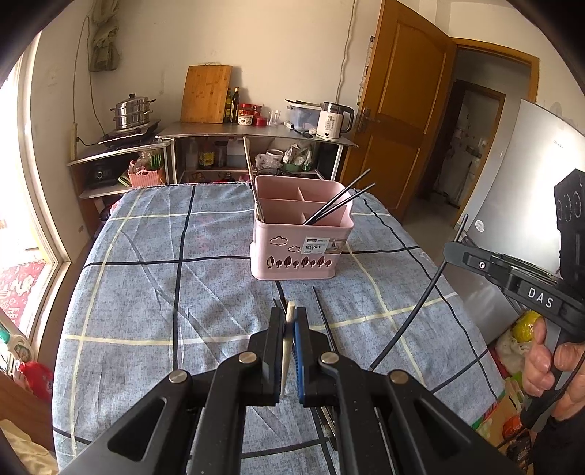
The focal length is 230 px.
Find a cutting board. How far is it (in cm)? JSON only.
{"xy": [206, 83], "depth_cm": 109.3}
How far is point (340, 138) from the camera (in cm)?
127.3
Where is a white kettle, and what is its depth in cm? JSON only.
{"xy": [329, 124], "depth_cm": 114.6}
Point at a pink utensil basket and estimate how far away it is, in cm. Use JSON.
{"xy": [287, 249], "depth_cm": 33.7}
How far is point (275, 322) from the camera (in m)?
0.105
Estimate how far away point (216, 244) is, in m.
0.405
